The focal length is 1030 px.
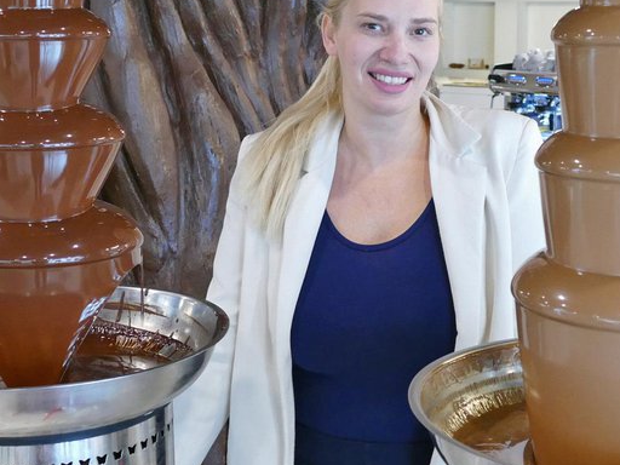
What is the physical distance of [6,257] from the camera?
3.05 ft

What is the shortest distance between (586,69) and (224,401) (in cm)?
109

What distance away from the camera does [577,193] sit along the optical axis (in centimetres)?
69

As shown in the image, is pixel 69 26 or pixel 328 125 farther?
pixel 328 125

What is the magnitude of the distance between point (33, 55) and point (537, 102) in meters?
7.67

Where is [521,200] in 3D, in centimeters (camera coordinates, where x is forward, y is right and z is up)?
(169, 35, 5)

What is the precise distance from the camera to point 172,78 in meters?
2.79

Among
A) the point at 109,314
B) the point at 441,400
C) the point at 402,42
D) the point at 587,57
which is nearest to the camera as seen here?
the point at 587,57

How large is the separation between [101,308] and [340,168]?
2.58 ft

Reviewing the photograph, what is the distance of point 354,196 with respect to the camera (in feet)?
5.76

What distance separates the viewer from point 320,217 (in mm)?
1680

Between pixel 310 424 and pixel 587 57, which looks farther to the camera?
pixel 310 424

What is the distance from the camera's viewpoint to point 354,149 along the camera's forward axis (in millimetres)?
1795

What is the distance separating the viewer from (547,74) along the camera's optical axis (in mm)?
8007

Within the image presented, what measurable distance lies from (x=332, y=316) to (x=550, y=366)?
38.1 inches

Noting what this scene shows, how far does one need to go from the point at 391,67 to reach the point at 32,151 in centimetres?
83

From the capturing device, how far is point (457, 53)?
15.5 metres

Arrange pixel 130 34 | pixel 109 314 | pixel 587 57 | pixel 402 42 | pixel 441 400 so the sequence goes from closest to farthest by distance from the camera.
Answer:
pixel 587 57 → pixel 441 400 → pixel 109 314 → pixel 402 42 → pixel 130 34

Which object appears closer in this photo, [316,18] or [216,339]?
[216,339]

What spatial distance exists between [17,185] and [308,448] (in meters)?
0.92

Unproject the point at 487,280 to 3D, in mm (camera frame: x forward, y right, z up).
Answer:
(1672, 290, -78)

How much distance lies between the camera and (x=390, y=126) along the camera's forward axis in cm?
175

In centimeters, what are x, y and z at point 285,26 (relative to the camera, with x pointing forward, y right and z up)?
(294, -7, 59)
